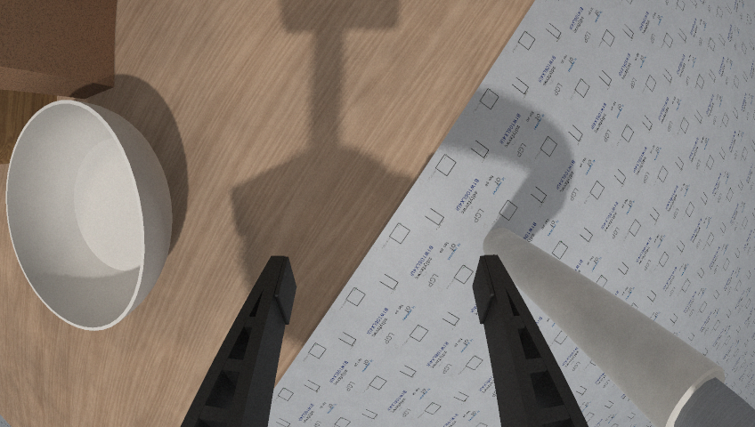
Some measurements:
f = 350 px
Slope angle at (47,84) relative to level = 90 deg
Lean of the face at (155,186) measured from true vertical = 7 deg
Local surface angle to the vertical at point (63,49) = 0 deg
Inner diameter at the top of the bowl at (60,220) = 4.7 inches
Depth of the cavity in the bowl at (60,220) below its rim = 1.9 inches
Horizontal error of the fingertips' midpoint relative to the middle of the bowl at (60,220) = 6.5 inches
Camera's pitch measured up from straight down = 10 deg
